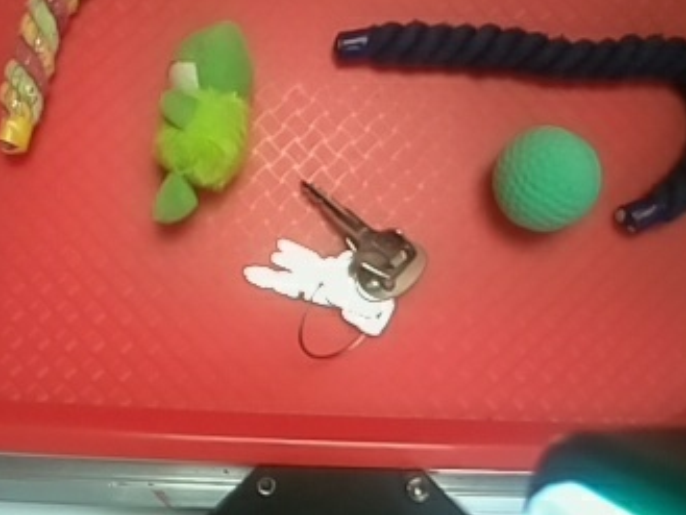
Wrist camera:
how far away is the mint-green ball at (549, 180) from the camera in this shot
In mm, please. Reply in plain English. The mint-green ball at (549, 180) sits about 261 mm away.
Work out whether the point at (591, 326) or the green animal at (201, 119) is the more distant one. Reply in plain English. The point at (591, 326) is further.
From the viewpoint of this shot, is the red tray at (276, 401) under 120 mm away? no
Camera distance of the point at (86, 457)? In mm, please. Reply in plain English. Its depth is about 267 mm.
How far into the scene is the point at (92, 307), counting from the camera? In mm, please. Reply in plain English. That's 271 mm.
